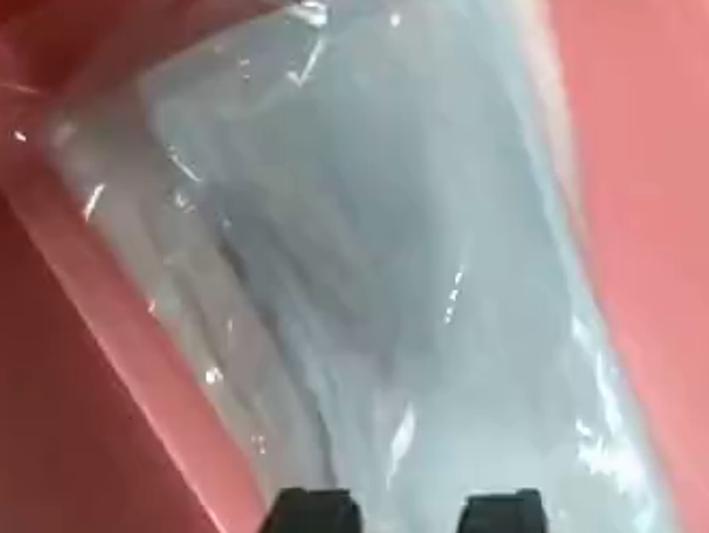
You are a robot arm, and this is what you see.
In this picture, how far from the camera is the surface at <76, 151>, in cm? ~25.6 cm
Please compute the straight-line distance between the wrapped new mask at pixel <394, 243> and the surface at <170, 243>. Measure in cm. ~6.6 cm
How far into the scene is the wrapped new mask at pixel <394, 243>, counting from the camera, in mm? ~245 mm
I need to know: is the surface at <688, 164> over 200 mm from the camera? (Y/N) Y
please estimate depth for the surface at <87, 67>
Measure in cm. ~25.4 cm
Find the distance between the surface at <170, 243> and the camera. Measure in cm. ~25.5 cm
